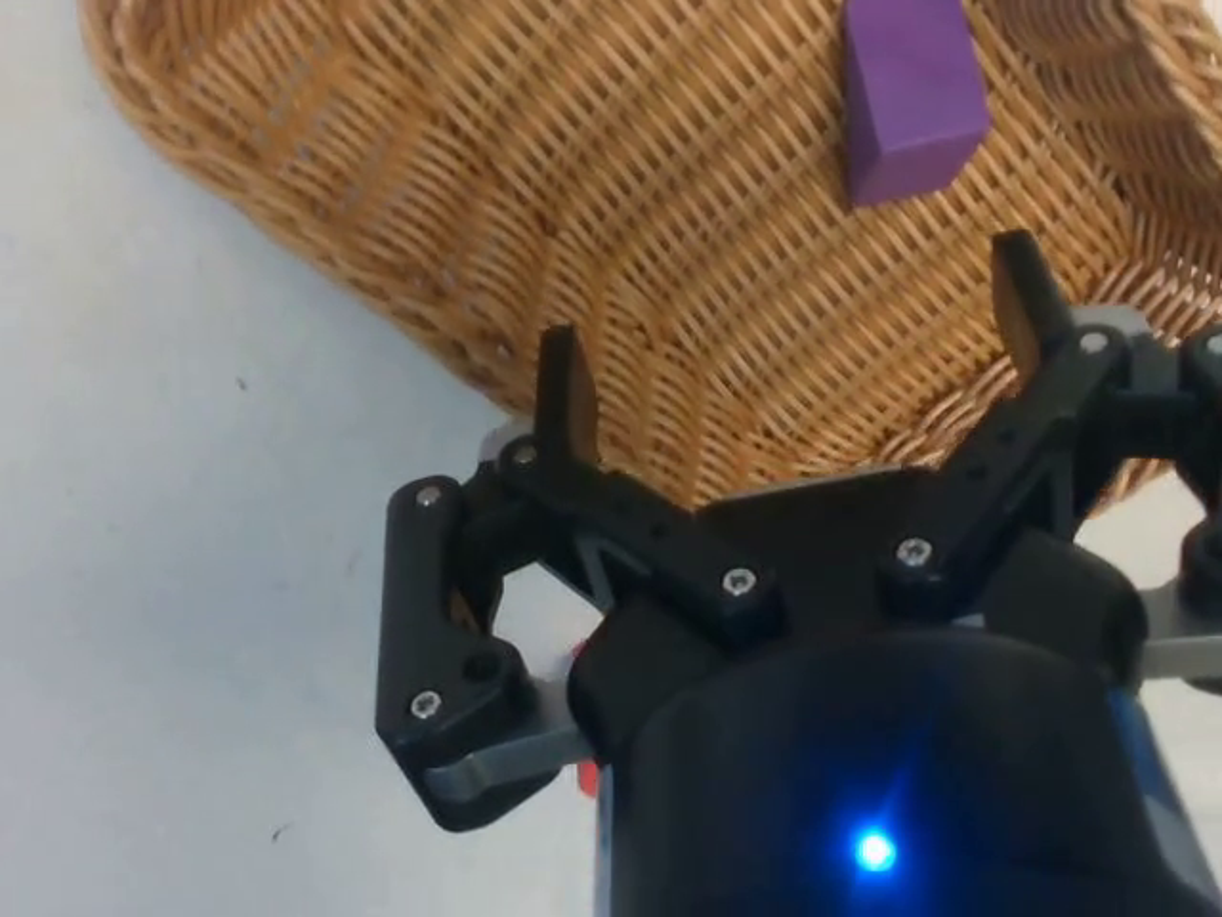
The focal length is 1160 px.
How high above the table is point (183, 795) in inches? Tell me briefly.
Its height is 0.0 inches.

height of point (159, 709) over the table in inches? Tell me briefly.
Its height is 0.0 inches.

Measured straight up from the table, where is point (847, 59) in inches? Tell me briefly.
Its height is 0.7 inches.

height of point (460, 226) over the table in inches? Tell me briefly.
Its height is 1.3 inches.

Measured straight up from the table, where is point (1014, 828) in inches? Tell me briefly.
Its height is 10.2 inches.

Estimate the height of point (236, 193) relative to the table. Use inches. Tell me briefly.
Its height is 2.4 inches.

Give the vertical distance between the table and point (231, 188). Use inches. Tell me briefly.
It's 2.4 inches up.

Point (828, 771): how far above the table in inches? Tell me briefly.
It's 9.9 inches up.

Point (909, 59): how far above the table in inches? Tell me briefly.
Its height is 1.1 inches.

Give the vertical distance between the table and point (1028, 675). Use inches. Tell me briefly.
It's 9.6 inches up.

